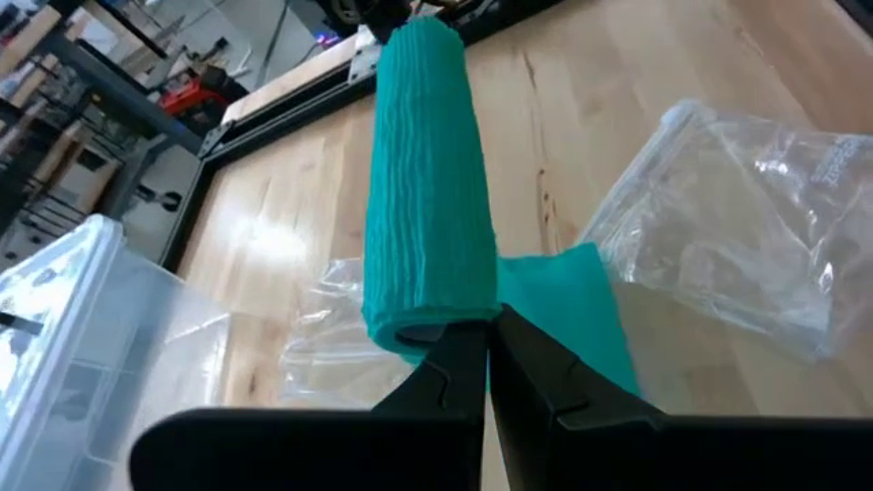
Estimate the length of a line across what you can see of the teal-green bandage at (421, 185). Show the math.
True size ≈ 3.2 cm
Edges: (370, 188), (486, 183)
Size in pixels = sqrt((486 - 370)^2 + (188 - 183)^2) = 116 px
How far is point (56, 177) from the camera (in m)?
2.101
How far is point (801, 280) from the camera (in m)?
0.243
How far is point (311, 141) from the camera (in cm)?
59.7
